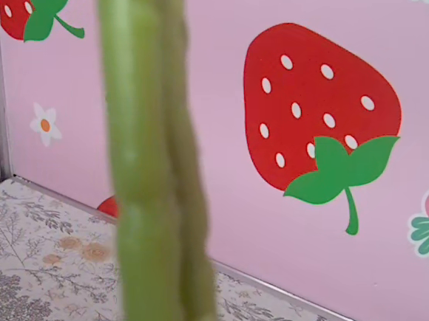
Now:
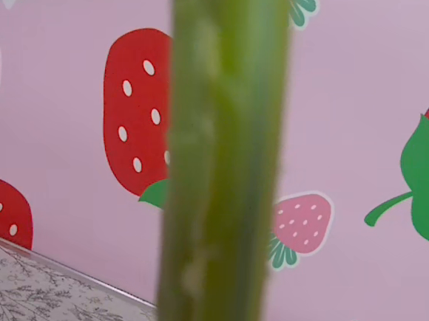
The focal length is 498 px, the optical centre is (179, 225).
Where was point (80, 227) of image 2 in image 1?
[228, 224]
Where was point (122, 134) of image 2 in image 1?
[263, 131]
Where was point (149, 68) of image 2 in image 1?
[287, 62]
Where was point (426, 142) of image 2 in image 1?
out of view
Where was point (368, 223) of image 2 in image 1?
out of view
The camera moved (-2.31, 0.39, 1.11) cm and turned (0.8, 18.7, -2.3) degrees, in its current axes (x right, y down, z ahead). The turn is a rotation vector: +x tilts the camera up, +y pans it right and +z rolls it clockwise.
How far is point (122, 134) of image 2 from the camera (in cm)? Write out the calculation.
Match in image 1: (263, 131)
Lens distortion: small, but non-square pixels can throw off triangulation
Depth ≈ 56.4 cm
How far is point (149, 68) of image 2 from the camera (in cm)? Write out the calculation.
Match in image 1: (287, 62)
Lens distortion: small, but non-square pixels can throw off triangulation
Depth ≈ 53.0 cm
